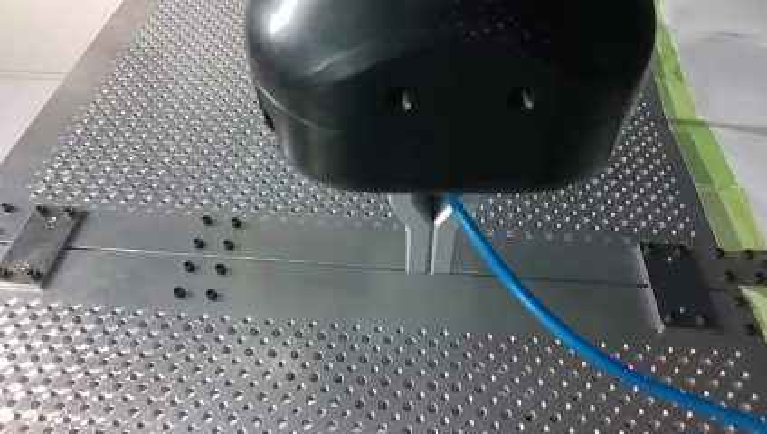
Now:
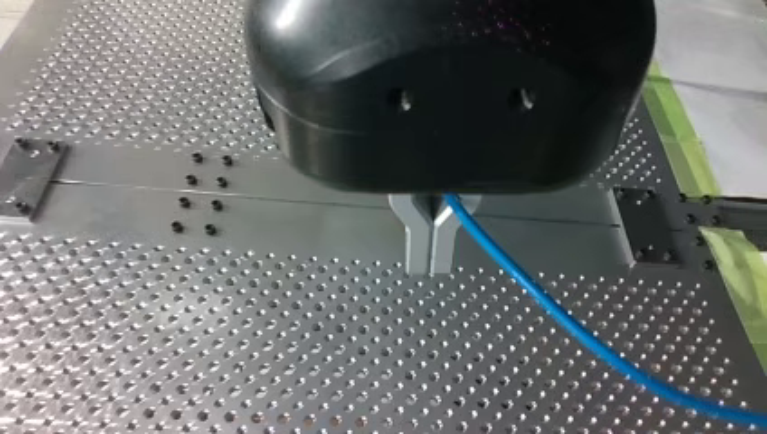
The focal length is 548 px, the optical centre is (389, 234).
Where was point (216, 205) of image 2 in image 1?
[219, 268]
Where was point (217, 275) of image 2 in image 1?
[214, 343]
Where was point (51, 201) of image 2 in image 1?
[62, 267]
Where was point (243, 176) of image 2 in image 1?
[250, 238]
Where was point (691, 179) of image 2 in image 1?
[731, 232]
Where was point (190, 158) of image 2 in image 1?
[200, 221]
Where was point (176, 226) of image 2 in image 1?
[178, 292]
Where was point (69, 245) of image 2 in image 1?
[74, 311]
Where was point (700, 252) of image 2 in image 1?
[741, 314]
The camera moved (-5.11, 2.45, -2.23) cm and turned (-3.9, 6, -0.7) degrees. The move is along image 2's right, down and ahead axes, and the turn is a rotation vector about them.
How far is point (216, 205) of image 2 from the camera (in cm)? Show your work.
Same point in image 1: (219, 268)
Lens distortion: small
Without the rotation = (219, 268) rotated by (3.9, -6, 0.7) degrees = (154, 229)
Shift in x = 154 − 216 = -62 px
Pixels from centre = 154 − 389 = -235 px
Depth = (focal length × move right − pixels from centre × move ahead) / shift = (548 × (-5.11) − (-235) × (-2.23)) / (-62) = (-2800.28 − 524.05) / (-62) = -3324.33 / (-62) = 53.6 cm
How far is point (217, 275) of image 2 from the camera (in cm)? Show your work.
Same point in image 1: (214, 343)
Lens distortion: small
Without the rotation = (214, 343) rotated by (3.9, -6, 0.7) degrees = (150, 306)
Shift in x = 150 − 217 = -67 px
Pixels from centre = 150 − 389 = -239 px
Depth = (focal length × move right − pixels from centre × move ahead) / shift = (548 × (-5.11) − (-239) × (-2.23)) / (-67) = (-2800.28 − 532.97) / (-67) = -3333.25 / (-67) = 49.8 cm
